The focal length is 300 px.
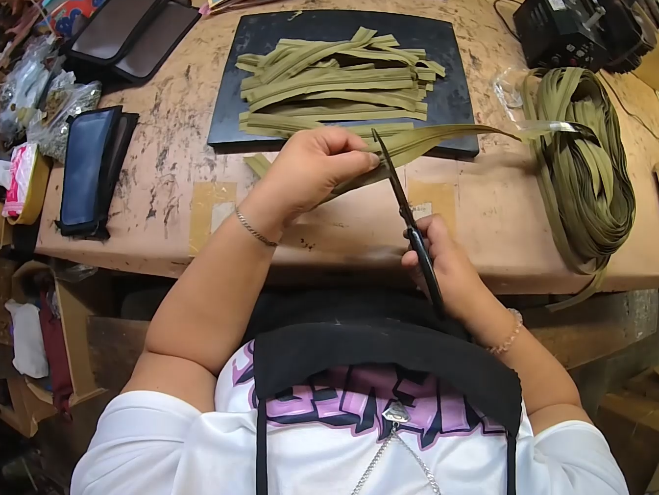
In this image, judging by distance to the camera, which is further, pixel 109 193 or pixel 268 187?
pixel 109 193

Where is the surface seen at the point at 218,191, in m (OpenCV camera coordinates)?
(-0.165, -0.083, 0.422)

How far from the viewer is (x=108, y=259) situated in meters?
0.451

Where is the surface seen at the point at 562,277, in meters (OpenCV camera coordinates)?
(0.395, 0.050, 0.400)

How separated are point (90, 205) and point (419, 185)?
0.538 meters

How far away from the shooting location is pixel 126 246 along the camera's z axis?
1.362 ft

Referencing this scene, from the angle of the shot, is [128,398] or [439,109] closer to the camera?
[128,398]

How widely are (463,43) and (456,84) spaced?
0.487 ft

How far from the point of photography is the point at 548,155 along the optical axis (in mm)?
381

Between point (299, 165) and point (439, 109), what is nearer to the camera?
point (299, 165)

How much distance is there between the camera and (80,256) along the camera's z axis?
426mm

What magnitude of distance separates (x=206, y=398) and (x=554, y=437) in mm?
326

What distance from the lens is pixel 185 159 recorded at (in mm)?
428

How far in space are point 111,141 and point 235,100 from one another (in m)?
0.248

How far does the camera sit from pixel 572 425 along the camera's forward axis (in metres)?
0.183

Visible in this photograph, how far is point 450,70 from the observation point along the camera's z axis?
412 mm

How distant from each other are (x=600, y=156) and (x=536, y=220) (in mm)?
162

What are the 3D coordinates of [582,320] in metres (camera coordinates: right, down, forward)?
(0.691, 0.198, 0.589)

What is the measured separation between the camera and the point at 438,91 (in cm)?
40.9

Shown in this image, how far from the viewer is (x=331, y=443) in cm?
17.8

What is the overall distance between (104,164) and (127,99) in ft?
0.519
